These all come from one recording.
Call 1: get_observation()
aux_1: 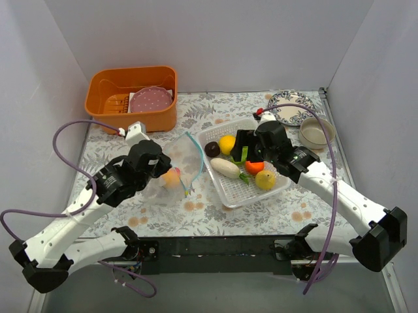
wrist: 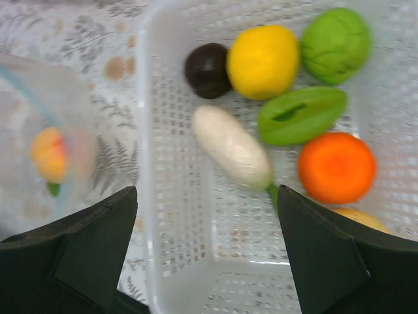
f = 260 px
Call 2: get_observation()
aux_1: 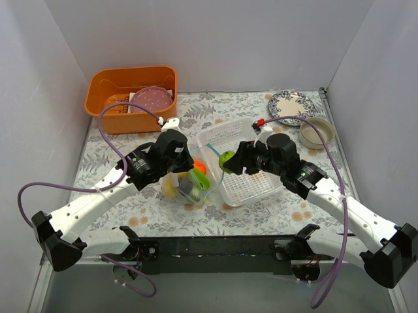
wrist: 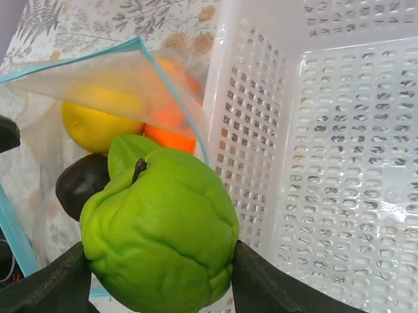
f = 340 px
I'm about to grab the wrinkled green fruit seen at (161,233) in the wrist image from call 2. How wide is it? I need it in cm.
6.2 cm
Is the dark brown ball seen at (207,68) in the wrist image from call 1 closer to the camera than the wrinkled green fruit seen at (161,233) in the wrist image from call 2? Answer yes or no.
no
